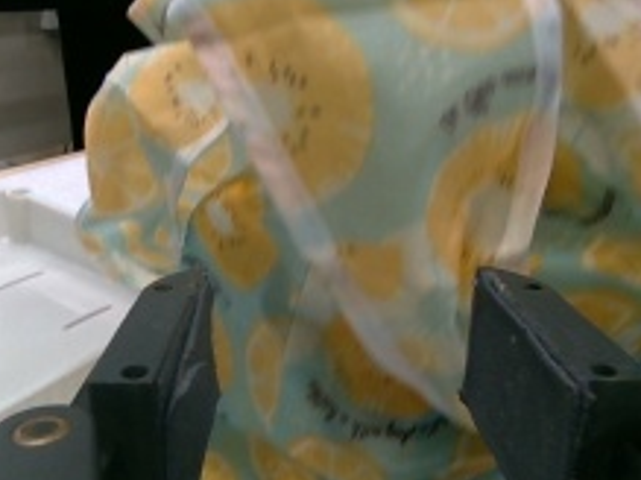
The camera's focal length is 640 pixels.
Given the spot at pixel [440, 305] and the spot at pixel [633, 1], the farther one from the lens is the spot at pixel [633, 1].
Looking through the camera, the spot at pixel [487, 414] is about 9.4 cm away.
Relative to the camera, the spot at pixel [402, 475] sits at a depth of 20.2 cm.
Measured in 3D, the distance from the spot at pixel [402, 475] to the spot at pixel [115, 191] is 14.0 cm.
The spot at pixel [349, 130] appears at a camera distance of 13.0 cm.
